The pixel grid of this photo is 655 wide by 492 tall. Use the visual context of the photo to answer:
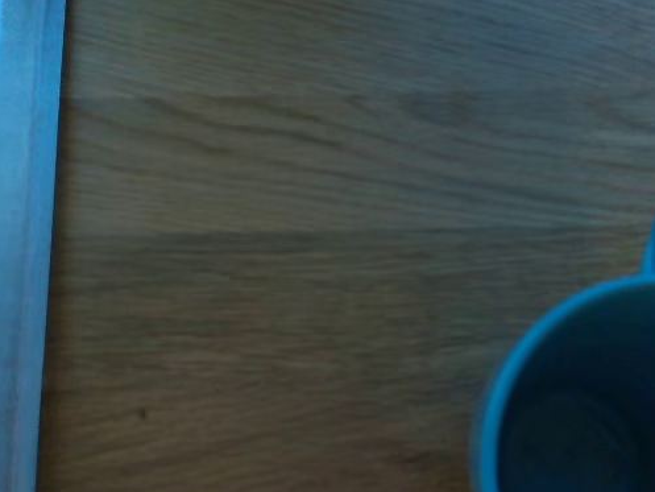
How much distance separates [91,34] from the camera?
0.286 m

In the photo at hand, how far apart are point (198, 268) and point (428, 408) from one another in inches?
3.57

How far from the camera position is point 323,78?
11.22 inches

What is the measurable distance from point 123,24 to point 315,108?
0.247 ft

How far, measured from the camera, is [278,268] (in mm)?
269

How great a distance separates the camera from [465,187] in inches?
10.88

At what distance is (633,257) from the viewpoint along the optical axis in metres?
0.273

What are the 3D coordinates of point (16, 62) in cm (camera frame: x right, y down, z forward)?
(-10.5, -6.2, 27.1)

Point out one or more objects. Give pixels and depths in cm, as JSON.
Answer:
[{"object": "mug", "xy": [610, 446], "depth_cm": 25.3}]

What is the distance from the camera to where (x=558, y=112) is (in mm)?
283

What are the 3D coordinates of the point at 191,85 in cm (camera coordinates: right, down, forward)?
(-4.8, -5.7, 28.3)

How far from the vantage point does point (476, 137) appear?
0.921 ft

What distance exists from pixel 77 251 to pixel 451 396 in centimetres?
13.5

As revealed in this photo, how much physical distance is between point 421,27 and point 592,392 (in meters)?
0.141

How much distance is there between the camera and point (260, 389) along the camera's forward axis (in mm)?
260
